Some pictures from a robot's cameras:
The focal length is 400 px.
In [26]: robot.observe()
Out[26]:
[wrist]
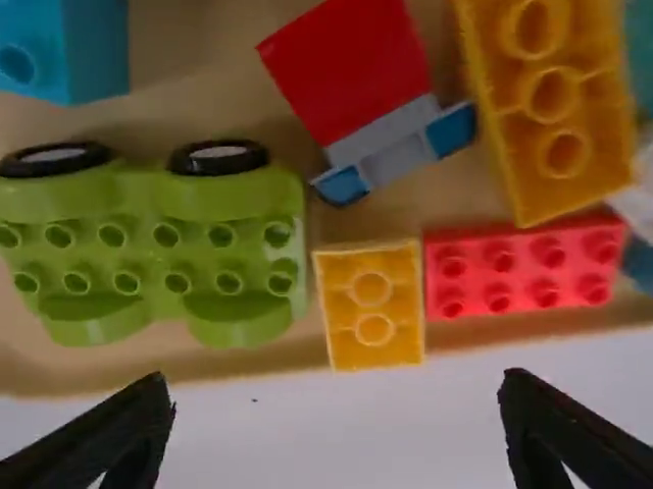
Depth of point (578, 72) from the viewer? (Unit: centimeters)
9.5
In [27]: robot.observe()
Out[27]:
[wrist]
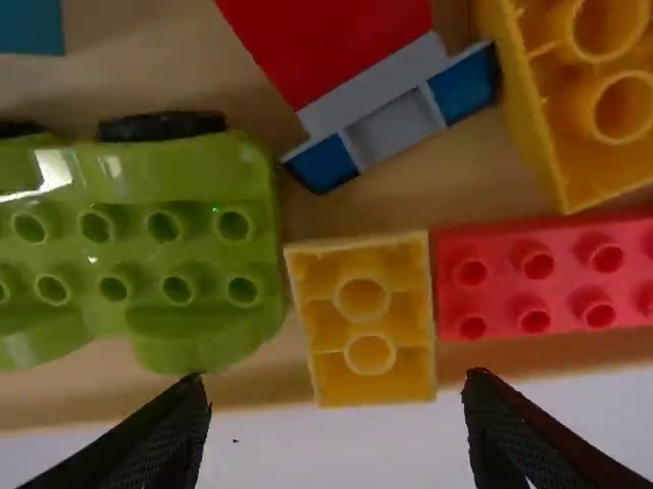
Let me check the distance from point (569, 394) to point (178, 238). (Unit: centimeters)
13.3
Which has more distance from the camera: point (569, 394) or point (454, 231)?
point (569, 394)
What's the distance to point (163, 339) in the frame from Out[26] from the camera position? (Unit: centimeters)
16.3
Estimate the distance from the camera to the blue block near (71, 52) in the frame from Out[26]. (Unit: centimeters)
9.1
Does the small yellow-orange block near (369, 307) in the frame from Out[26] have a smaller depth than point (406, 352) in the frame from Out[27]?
No
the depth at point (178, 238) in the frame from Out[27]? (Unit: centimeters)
8.9
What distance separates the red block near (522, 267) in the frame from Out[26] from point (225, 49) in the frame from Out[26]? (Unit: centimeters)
11.5
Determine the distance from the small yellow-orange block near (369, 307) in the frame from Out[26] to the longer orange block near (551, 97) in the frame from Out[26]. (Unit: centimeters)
7.7
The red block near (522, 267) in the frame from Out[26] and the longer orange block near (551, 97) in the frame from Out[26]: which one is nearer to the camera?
longer orange block
